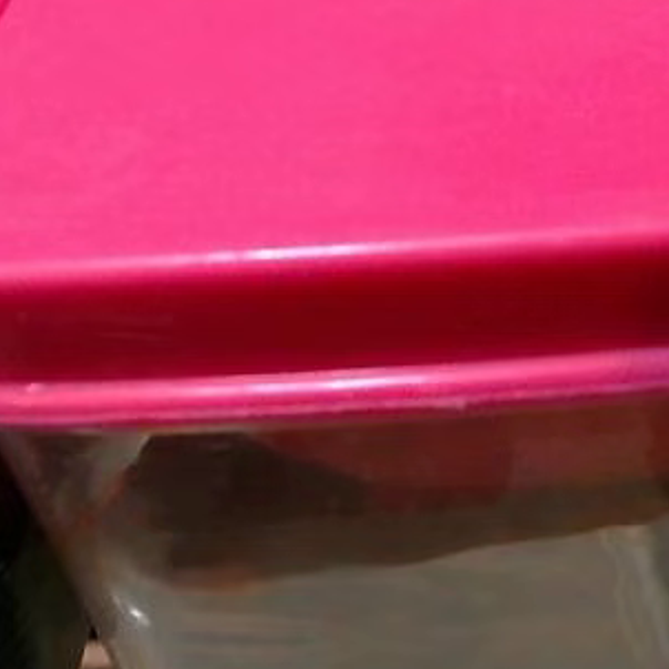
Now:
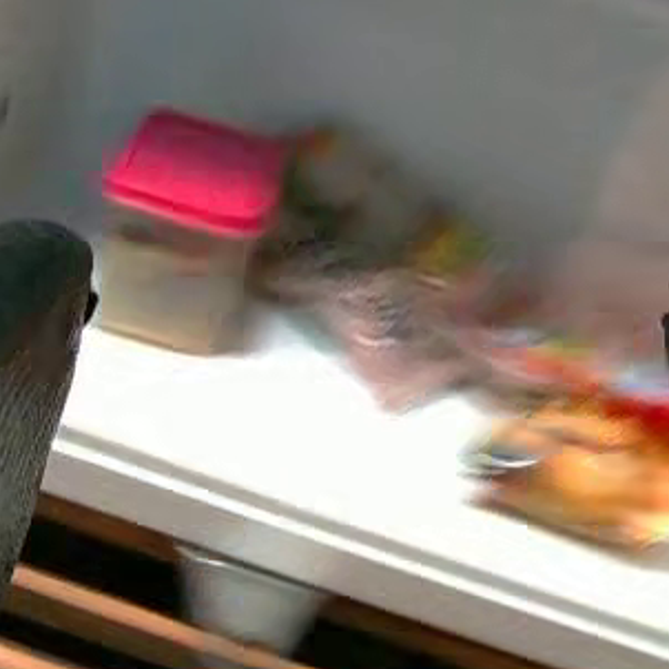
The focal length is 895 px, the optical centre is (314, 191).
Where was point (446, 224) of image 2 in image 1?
hidden
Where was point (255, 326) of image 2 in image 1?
hidden
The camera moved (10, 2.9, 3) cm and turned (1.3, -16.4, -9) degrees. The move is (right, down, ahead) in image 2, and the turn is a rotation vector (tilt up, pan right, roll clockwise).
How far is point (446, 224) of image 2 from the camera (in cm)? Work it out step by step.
Match in image 1: hidden, so can't triangulate
Depth ≈ 42.5 cm
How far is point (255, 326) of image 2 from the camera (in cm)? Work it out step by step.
Match in image 1: hidden, so can't triangulate
Depth ≈ 38.0 cm
